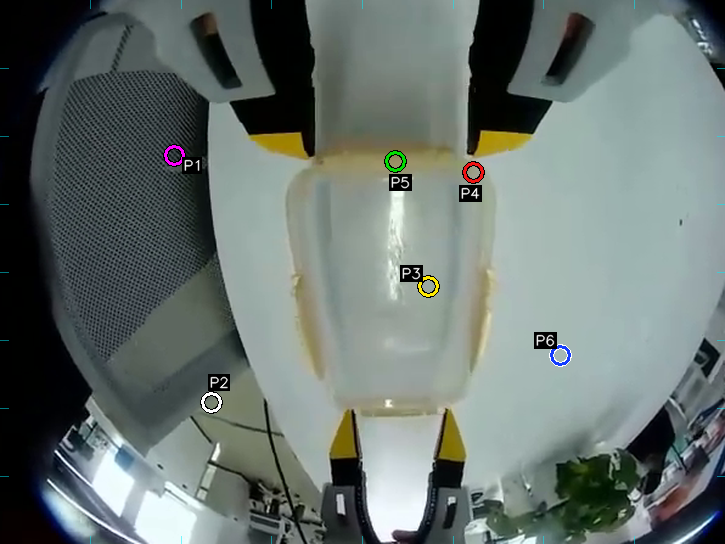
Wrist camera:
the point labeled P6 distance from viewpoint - 9 inches
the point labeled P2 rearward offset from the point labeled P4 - 59 inches
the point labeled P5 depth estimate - 7 inches
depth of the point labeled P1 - 7 inches
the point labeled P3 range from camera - 8 inches
